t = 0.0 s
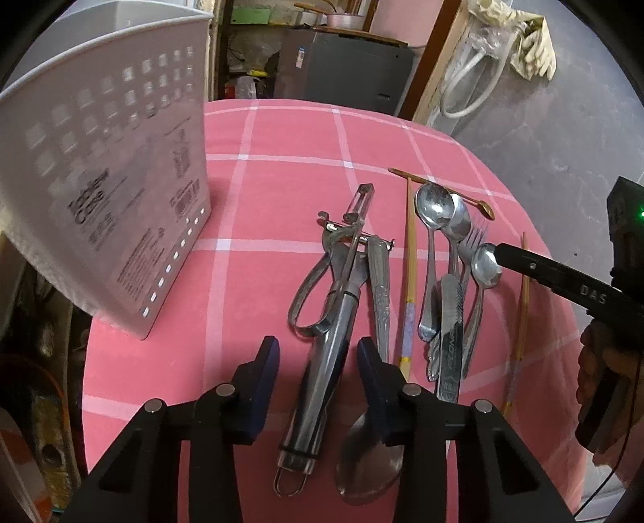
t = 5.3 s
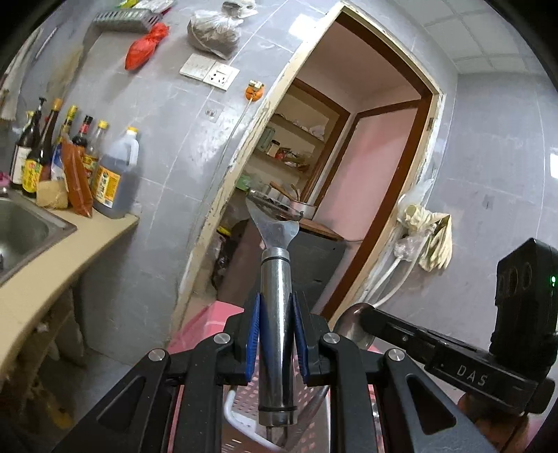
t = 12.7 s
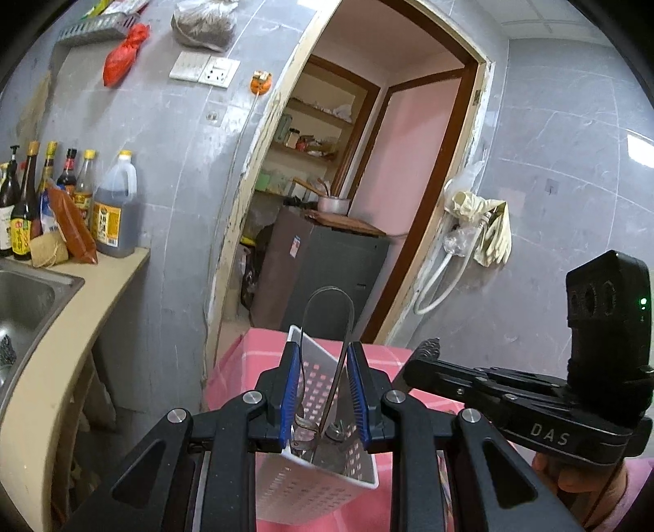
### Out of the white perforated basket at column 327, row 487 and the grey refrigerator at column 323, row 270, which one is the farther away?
The grey refrigerator is deeper.

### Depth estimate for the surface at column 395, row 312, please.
Roughly 40.4 inches.

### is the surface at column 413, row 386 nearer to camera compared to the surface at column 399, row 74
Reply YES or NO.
YES.

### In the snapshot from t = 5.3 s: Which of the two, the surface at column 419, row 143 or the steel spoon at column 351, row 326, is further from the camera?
I'd go with the surface at column 419, row 143.

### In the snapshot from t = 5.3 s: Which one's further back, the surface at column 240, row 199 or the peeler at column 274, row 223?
Probably the surface at column 240, row 199.

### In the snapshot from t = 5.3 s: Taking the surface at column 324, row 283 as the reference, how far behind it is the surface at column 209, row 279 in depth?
12.4 inches more distance.

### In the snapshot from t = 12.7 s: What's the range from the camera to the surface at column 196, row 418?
Its depth is about 2.8 inches.

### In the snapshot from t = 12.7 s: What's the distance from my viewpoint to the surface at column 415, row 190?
Depth: 48.7 inches.

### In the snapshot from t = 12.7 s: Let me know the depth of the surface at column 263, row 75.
Looks like 17.6 inches.

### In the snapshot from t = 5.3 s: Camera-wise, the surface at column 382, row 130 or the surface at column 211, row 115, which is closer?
The surface at column 211, row 115 is nearer the lens.

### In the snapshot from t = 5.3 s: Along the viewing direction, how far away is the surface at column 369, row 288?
Roughly 35.1 inches from the viewpoint.

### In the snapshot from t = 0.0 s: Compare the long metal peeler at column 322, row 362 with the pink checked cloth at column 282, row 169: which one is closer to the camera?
The long metal peeler is closer.

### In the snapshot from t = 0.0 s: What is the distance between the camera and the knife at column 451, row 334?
It's about 5.2 inches away.

